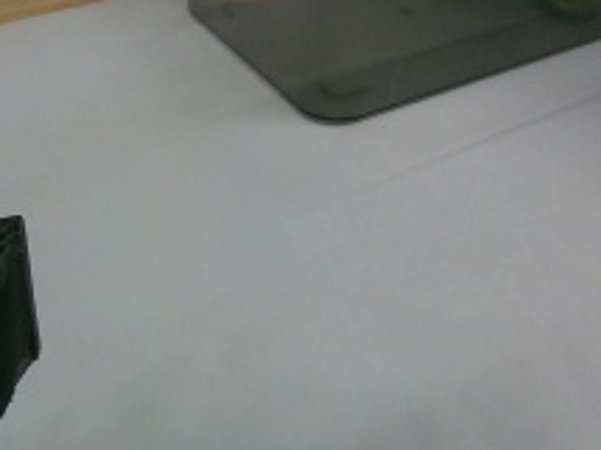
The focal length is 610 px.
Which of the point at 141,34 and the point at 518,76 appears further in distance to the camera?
the point at 141,34

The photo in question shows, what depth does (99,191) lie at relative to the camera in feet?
0.811

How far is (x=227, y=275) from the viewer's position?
0.215m

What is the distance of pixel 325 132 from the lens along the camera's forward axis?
27.9 centimetres

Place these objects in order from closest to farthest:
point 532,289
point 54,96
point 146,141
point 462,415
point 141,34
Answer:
point 462,415 < point 532,289 < point 146,141 < point 54,96 < point 141,34

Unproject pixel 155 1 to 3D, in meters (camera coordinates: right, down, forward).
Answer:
(-0.093, -0.143, 0.382)

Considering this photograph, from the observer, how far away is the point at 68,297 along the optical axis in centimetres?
20.6

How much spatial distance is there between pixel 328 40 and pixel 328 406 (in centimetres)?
15.2

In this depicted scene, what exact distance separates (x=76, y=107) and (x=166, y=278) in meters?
0.126

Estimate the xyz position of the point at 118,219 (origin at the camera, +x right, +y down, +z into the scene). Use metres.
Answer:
(-0.071, -0.002, 0.234)

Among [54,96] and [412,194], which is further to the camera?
[54,96]

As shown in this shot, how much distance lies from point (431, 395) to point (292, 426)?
43mm

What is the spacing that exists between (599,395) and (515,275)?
0.049m

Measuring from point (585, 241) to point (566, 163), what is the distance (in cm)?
4.8

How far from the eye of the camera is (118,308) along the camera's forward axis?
0.203 m

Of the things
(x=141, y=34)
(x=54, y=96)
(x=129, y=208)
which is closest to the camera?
(x=129, y=208)

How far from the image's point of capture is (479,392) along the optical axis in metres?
0.183

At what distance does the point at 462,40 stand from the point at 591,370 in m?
0.165

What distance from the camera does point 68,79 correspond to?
311 millimetres

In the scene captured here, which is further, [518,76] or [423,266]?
[518,76]

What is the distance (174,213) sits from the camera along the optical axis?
0.238m

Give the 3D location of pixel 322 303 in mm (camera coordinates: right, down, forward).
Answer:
(7, 26, 207)

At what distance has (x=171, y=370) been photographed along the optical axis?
0.186 meters
